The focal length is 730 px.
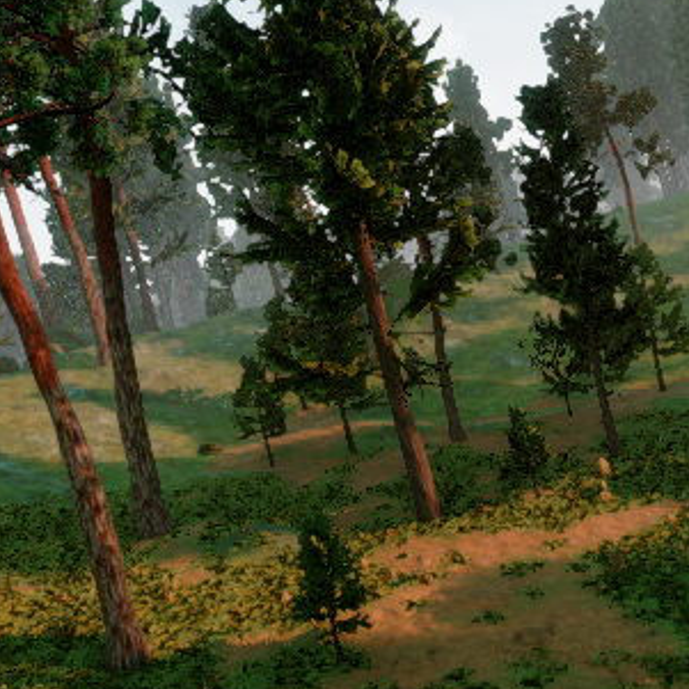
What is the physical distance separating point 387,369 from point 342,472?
10217mm

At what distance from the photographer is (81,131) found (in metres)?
22.9

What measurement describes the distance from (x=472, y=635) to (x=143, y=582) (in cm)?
1179

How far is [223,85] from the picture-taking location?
92.3ft

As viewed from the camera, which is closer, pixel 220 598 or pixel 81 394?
pixel 220 598

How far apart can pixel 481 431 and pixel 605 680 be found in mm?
24572

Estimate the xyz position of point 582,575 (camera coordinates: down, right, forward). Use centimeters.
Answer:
(661, 683, 2046)

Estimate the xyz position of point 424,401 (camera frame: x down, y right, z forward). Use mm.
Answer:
(3967, 5608, 49765)

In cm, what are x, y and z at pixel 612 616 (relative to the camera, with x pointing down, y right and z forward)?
(667, 658, 1750)

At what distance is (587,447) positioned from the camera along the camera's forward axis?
3304 cm

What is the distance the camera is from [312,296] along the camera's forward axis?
1220 inches

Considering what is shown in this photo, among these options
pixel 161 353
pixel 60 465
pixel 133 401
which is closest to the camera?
pixel 133 401

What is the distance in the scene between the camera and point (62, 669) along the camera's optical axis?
741 inches

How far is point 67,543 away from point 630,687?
2289 centimetres

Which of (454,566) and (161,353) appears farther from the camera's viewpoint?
(161,353)

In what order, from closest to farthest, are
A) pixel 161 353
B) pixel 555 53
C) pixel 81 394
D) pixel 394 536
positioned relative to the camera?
pixel 394 536
pixel 81 394
pixel 555 53
pixel 161 353

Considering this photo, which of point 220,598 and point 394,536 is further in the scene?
point 394,536

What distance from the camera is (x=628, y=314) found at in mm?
31251

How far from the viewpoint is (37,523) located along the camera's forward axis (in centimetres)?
3241

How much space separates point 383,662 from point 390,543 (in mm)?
9449

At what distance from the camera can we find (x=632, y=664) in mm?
15193

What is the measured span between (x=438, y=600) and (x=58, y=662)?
1013cm

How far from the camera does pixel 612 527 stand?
79.0 feet
